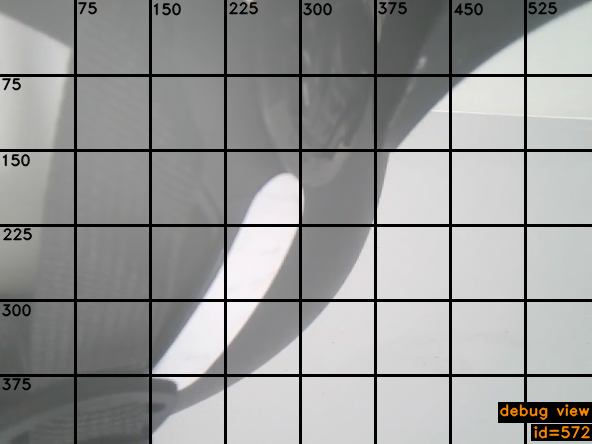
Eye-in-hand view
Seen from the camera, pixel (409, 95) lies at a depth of 3 inches.
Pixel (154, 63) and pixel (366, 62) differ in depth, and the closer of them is pixel (154, 63).
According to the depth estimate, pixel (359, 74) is 4 inches from the camera.
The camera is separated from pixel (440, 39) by 3 inches.
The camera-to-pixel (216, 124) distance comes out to 3 inches.
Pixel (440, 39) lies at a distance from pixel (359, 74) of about 1 inch.
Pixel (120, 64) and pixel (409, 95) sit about 2 inches from each other.
